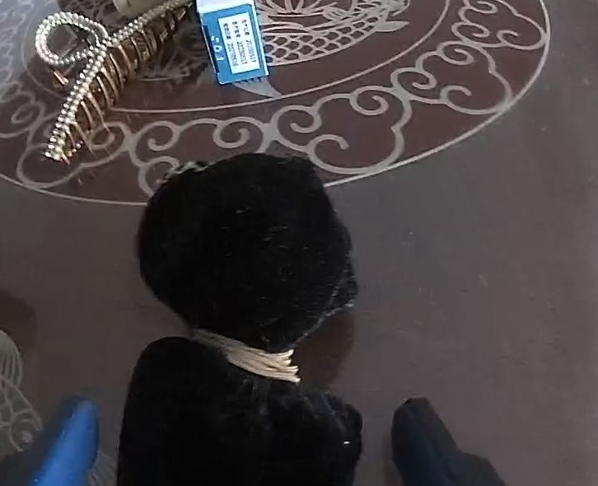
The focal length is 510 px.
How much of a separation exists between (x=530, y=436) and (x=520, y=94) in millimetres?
143

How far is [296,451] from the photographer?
10.1 cm

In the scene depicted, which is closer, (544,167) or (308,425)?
(308,425)

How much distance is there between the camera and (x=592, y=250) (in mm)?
155

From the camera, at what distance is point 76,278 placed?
0.547ft

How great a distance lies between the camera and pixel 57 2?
28.9cm

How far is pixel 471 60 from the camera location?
0.701 feet

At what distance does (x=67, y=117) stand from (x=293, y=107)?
0.307ft

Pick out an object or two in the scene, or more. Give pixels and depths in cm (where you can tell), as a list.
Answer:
- pale band [262, 362]
- round medallion inlay [439, 103]: 19.8 cm
- long blue-and-white carton [229, 16]: 18.5 cm

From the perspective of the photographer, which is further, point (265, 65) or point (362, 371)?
point (265, 65)

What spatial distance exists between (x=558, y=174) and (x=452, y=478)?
0.134 metres

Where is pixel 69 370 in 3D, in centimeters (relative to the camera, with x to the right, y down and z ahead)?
(-7.3, 4.1, 14.7)

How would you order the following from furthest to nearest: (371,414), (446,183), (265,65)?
(265,65) → (446,183) → (371,414)

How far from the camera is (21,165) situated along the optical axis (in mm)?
203

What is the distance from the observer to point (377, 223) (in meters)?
0.168

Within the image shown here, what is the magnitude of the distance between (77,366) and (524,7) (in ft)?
0.906

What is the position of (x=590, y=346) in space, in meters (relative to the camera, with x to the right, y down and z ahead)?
(0.092, 0.030, 0.137)

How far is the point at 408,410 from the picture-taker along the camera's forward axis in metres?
0.110
